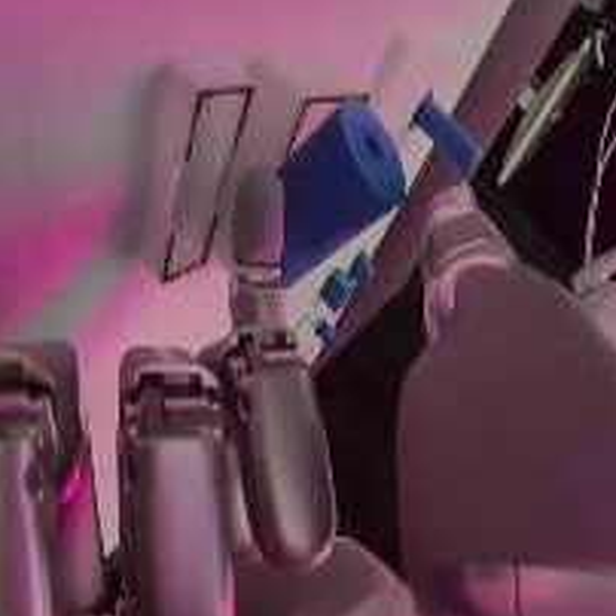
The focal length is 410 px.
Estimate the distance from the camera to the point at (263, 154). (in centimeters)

12.2 cm

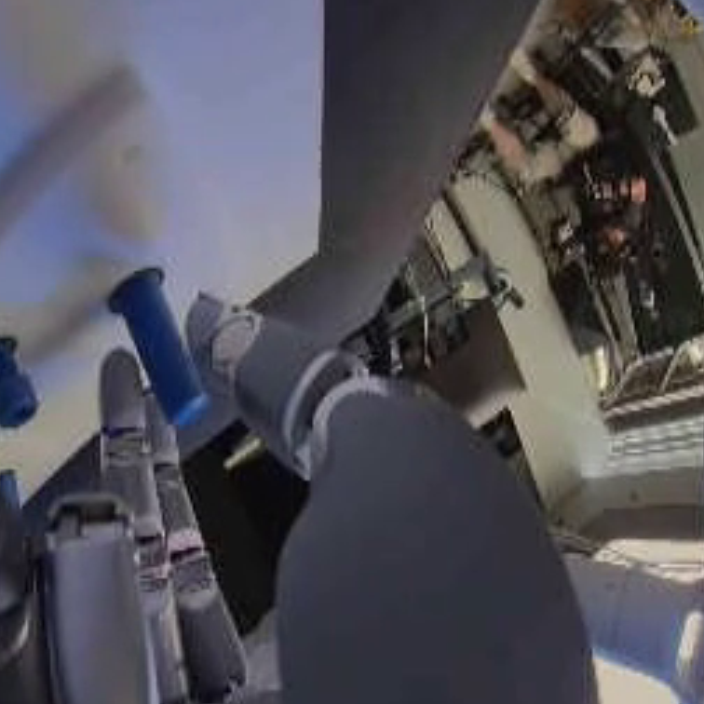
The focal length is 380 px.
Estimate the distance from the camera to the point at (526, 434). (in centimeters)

306.2 cm

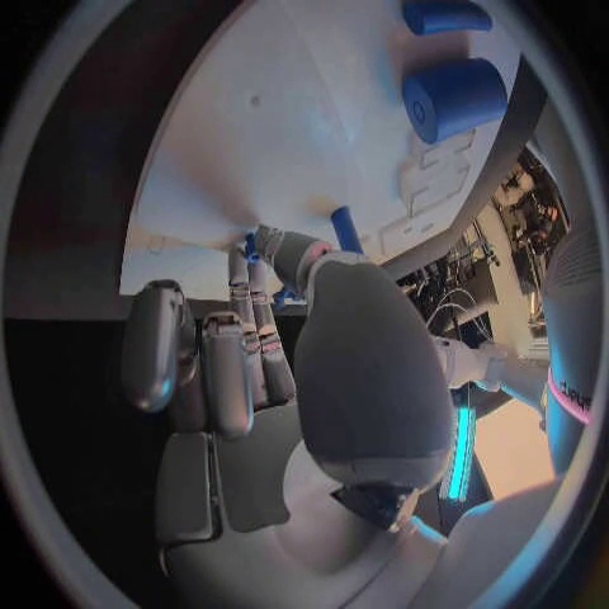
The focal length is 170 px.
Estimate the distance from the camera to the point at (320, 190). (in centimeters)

12.0 cm

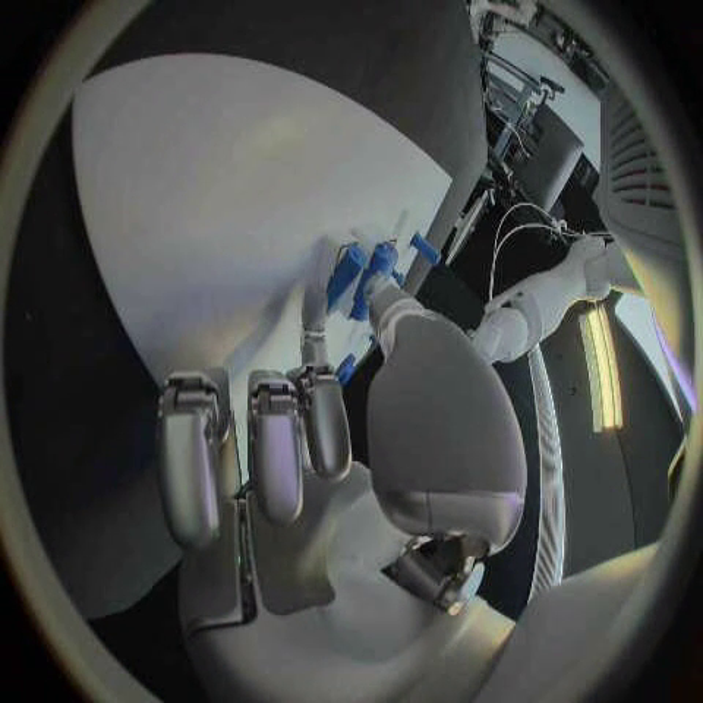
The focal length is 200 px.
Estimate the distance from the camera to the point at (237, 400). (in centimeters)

14.3 cm

